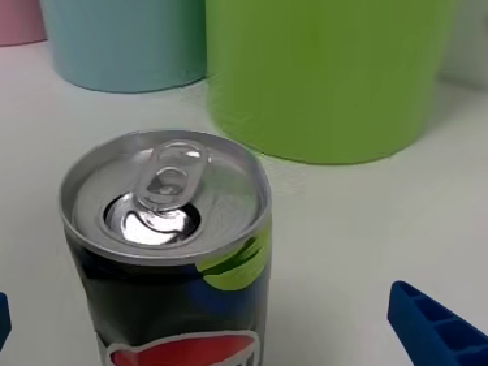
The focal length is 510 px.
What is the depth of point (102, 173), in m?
0.133
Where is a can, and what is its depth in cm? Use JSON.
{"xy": [172, 259], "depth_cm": 10.8}
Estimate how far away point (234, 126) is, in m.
0.329
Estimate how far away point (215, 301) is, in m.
0.116
